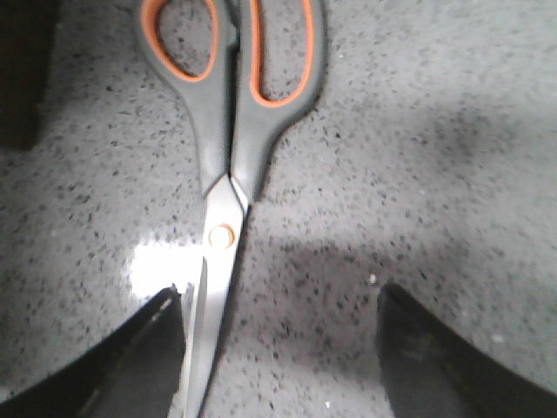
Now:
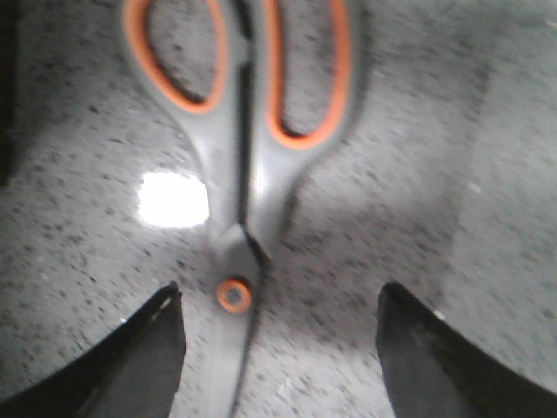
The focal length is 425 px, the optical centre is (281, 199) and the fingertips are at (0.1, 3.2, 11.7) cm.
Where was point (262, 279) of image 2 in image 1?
[245, 228]
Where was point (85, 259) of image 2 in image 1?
[91, 215]
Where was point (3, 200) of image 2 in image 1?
[26, 165]
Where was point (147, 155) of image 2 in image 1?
[150, 124]
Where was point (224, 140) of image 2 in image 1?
[214, 102]
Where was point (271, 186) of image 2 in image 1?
[251, 142]
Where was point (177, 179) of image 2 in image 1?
[174, 143]
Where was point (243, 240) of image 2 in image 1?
[228, 186]
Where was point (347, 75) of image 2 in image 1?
[314, 48]
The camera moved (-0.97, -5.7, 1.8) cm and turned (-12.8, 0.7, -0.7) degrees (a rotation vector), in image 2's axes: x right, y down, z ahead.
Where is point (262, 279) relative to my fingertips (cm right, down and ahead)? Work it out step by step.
In image 1: (245, 228)
Lens distortion: small
With the camera's turn undone = (245, 228) rotated by (12.8, -0.7, 0.7) degrees = (240, 132)
Parallax in y = 132 − 279 = -147 px
Pixels from centre = 132 − 199 = -67 px
Depth = (focal length × move down − pixels from centre × move ahead) ÷ parallax = (425 × (-5.7) − (-67) × 1.8) ÷ (-147) = (-2422.5 − (-120.6)) ÷ (-147) = -2301.9 ÷ (-147) = 15.7 cm
Right of the camera = (x − centre x) × depth ÷ focal length = (262 − 281) × 15.7 ÷ 425 = -0.7 cm
Down from the camera = (y − centre y) × depth ÷ focal length = (279 − 199) × 15.7 ÷ 425 = 3.0 cm
Offset = (right, down, depth) − fingertips = (-0.7, 3.0, 15.7) − (0.1, 3.2, 11.7) = (-0.8, -0.2, 4.0) cm
Between the fingers? no
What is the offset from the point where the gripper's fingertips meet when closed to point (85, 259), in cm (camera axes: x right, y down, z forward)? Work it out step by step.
In image 1: (91, 215)
Lens distortion: small
With the camera's turn undone = (91, 215) rotated by (12.8, -0.7, 0.7) degrees = (82, 117)
Parallax in y = 117 − 259 = -142 px
Pixels from centre = 117 − 199 = -82 px
Depth = (focal length × move down − pixels from centre × move ahead) ÷ parallax = (425 × (-5.7) − (-82) × 1.8) ÷ (-142) = (-2422.5 − (-147.6)) ÷ (-142) = -2274.9 ÷ (-142) = 16.0 cm
Right of the camera = (x − centre x) × depth ÷ focal length = (85 − 281) × 16.0 ÷ 425 = -7.4 cm
Down from the camera = (y − centre y) × depth ÷ focal length = (259 − 199) × 16.0 ÷ 425 = 2.3 cm
Offset = (right, down, depth) − fingertips = (-7.4, 2.3, 16.0) − (0.1, 3.2, 11.7) = (-7.5, -0.9, 4.3) cm
Between the fingers? no
